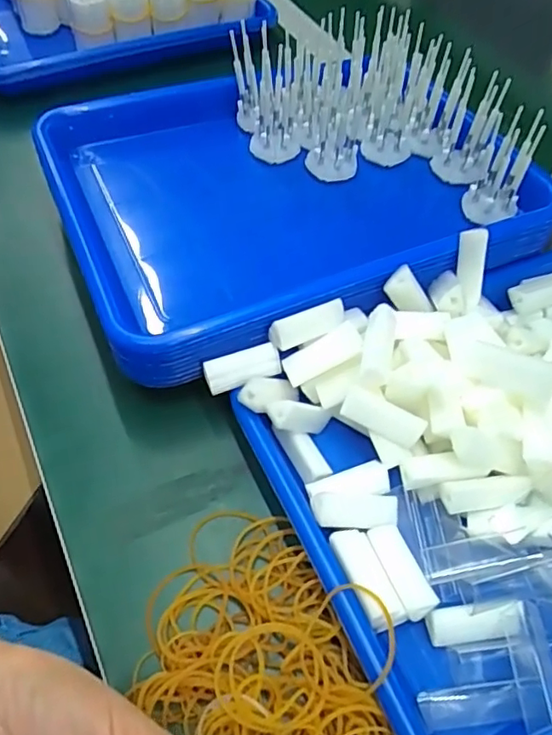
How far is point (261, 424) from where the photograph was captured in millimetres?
333

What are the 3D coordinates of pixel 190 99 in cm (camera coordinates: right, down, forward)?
(-6.9, -21.7, 46.3)

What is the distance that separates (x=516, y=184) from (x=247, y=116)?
0.220 metres

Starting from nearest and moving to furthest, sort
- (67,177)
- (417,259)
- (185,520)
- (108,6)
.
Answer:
1. (185,520)
2. (417,259)
3. (67,177)
4. (108,6)

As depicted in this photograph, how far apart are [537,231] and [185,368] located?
25.9 centimetres

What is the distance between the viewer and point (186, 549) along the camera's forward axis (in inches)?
12.59

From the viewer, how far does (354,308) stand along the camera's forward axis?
1.212 feet

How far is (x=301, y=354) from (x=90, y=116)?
267mm

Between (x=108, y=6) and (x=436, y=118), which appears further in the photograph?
(x=108, y=6)

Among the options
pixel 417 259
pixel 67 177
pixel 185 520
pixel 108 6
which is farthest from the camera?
pixel 108 6

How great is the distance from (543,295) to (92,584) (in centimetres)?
34.0

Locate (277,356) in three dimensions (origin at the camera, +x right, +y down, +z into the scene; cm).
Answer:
(0.1, -0.7, 34.5)

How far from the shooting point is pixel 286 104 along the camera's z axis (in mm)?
446

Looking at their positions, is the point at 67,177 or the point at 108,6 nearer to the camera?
the point at 67,177

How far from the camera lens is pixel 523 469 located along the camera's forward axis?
30.9 cm

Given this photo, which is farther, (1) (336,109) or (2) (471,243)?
(1) (336,109)

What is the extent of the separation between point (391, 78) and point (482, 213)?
138mm

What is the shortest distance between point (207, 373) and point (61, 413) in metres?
0.104

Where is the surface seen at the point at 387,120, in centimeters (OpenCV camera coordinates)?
(9.0, -20.1, 46.2)

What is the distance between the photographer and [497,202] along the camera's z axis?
1.341 ft

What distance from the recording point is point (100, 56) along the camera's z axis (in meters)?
0.570

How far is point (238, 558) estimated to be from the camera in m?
0.308

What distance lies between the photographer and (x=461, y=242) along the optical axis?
1.203 ft
